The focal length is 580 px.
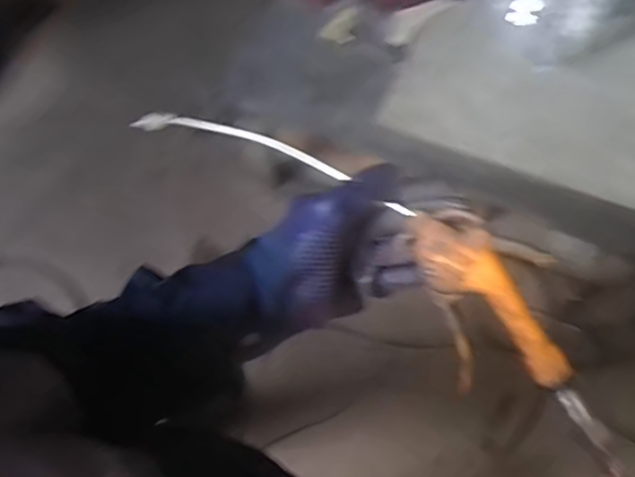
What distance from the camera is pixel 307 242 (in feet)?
1.273

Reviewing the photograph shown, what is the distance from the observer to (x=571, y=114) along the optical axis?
4.625ft

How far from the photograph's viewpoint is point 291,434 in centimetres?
143.0

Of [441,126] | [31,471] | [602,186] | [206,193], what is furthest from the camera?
[206,193]

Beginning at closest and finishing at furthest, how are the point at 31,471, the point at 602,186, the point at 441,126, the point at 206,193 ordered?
1. the point at 31,471
2. the point at 602,186
3. the point at 441,126
4. the point at 206,193

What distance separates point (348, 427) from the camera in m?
1.458

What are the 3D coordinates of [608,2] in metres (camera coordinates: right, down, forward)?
(0.638, -0.518, 1.278)

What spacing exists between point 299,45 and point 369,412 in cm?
93.8

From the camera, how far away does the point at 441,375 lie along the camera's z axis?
1.478 metres

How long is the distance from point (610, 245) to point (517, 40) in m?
0.508

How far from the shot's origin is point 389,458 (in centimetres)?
144.2

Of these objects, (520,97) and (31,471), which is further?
(520,97)

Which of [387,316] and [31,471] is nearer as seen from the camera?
[31,471]

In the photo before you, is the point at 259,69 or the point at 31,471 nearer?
the point at 31,471

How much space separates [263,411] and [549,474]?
0.727 m

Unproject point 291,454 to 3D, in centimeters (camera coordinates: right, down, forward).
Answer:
(-6.4, 52.5, 141.9)

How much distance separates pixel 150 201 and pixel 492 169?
4.238 feet

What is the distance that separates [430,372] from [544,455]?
1.139 feet

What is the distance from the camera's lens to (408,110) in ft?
4.557

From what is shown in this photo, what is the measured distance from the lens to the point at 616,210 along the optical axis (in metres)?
1.254

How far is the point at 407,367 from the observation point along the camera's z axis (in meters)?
1.484

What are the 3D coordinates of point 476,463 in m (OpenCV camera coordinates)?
(0.386, 0.547, 1.415)

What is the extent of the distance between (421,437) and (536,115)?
84.2 cm
